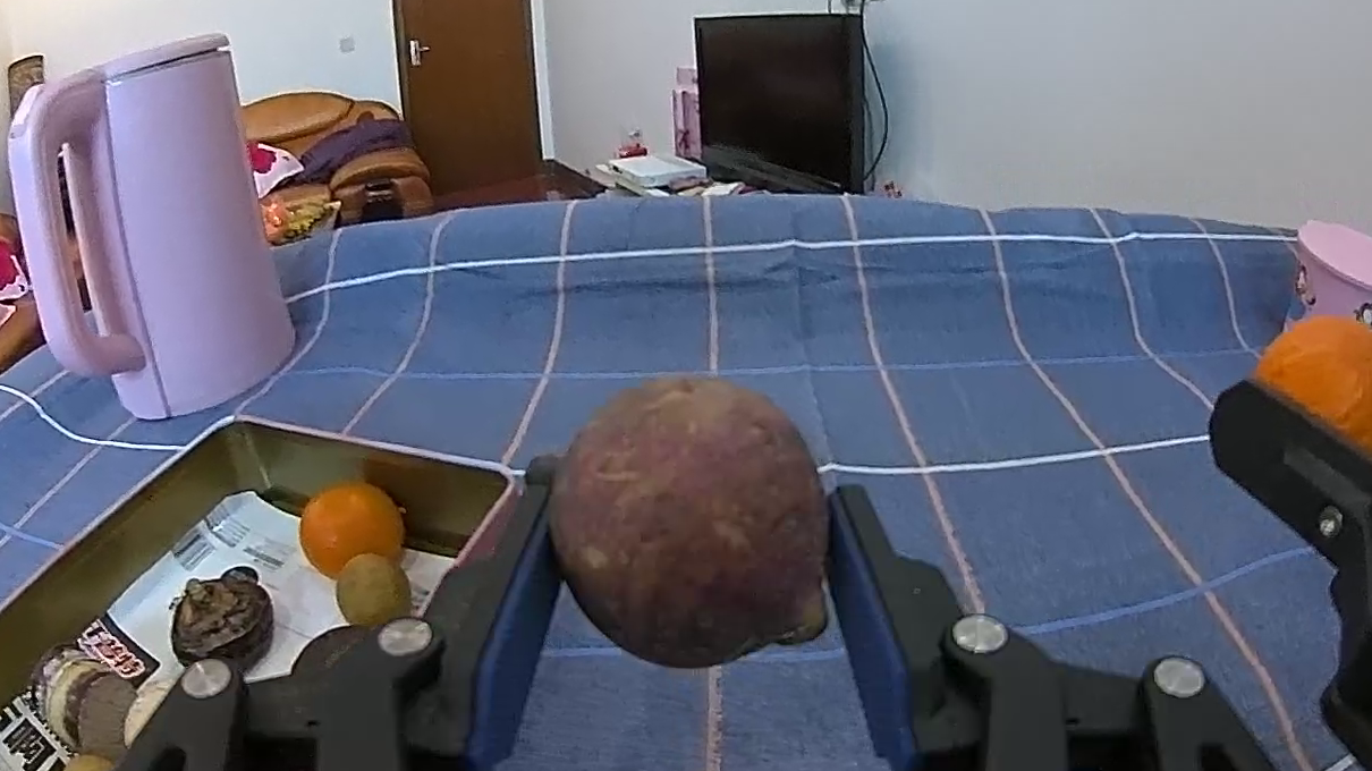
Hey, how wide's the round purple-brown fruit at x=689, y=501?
4.0 centimetres
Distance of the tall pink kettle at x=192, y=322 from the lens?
32.6 centimetres
